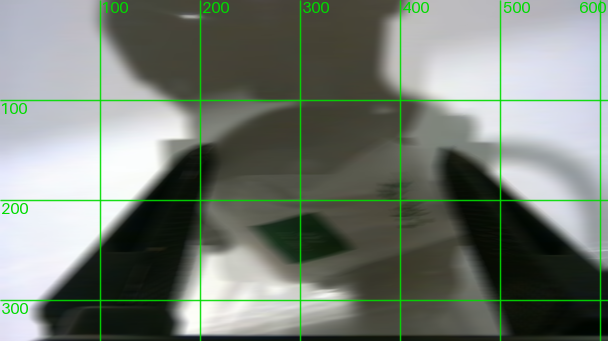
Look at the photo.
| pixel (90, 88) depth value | 0.113m |
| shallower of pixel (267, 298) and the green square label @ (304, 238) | The green square label @ (304, 238) |
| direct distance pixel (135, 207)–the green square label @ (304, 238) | 0.056m |
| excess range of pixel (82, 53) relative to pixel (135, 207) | 0.025m |
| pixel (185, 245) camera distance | 0.095m |
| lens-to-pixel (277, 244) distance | 0.113m |
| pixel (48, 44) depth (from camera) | 0.107m |
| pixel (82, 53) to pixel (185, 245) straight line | 0.078m |
